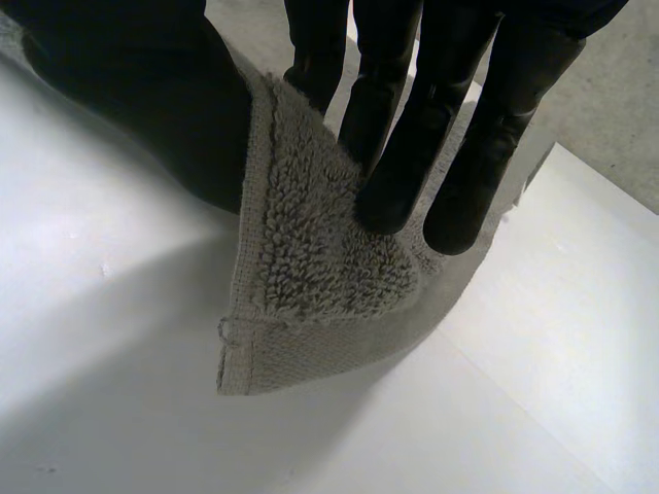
Of pixel 556,455 and pixel 595,338, the one sitting further away is pixel 595,338.
Of pixel 632,37 and pixel 91,304, the one sitting further away is pixel 632,37.
Of pixel 187,466 and pixel 150,164, the one sitting further away is pixel 150,164.
The straight-line distance between pixel 556,455 and pixel 595,338 is 4.2 in.
From the lens, pixel 111,359 is about 4.8 in away.
The straight-line distance between pixel 187,466 and pixel 150,164 is 5.0 in.
Pixel 632,37 and pixel 111,359 sit about 26.7 in from each other.
